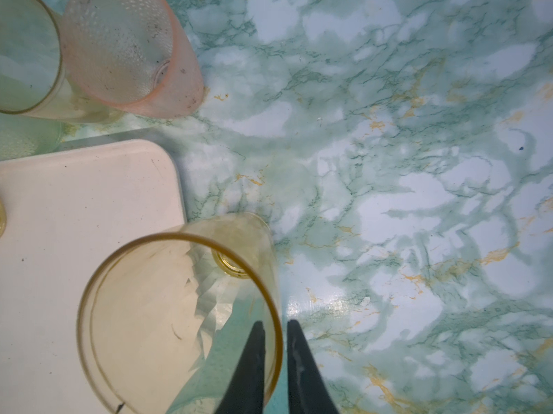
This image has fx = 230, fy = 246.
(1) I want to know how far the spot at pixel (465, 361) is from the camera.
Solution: around 24.1cm
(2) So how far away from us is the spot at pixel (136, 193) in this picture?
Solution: around 22.6cm
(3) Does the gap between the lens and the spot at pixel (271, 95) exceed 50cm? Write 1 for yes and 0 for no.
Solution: 0
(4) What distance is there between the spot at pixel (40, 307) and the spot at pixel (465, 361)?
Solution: around 43.9cm
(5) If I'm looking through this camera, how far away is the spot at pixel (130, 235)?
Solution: around 23.0cm
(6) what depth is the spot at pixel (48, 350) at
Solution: around 24.4cm
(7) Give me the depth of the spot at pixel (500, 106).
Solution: around 21.7cm
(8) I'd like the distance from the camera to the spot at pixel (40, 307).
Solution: around 23.9cm
